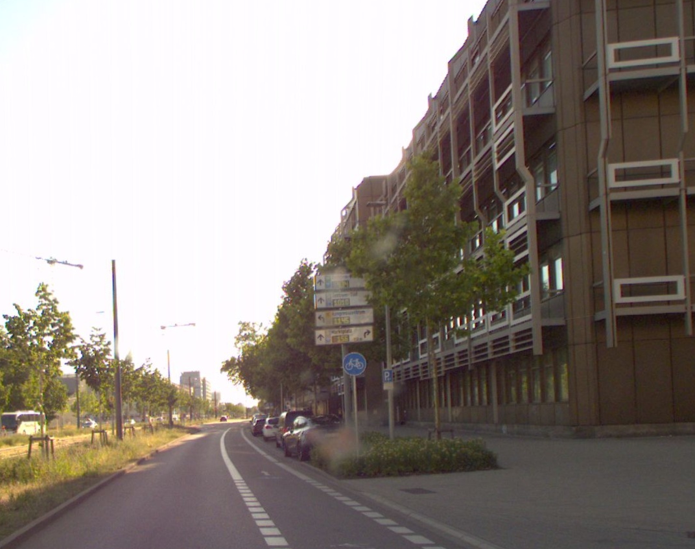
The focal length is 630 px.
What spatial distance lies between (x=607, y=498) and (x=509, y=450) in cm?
1143

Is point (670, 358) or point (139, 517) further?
point (670, 358)

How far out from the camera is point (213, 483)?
13768mm

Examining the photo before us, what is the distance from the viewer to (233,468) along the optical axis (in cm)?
1847

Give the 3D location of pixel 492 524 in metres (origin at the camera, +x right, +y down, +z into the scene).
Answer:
(1.85, 3.22, 8.50)

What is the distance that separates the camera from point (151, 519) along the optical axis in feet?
27.2

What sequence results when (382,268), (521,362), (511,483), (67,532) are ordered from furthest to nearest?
1. (521,362)
2. (382,268)
3. (511,483)
4. (67,532)

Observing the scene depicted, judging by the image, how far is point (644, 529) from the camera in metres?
8.25

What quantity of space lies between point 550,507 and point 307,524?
3961 mm

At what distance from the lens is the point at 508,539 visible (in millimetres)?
7415

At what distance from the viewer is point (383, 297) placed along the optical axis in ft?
57.0

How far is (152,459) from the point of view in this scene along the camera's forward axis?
2213 centimetres

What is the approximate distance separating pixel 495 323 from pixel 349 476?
19.3m

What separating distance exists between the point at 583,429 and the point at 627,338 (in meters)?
3.53

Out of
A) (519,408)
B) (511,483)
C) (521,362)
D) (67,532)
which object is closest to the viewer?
(67,532)

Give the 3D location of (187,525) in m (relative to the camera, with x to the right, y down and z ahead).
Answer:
(-2.12, 3.31, 7.88)

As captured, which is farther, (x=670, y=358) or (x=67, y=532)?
(x=670, y=358)

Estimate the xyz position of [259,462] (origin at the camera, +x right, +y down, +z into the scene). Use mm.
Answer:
(-3039, 6420, 21433)

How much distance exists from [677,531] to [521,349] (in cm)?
1979

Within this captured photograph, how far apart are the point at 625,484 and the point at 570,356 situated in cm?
1414

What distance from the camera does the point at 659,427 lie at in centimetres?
2555

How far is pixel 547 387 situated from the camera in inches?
1123
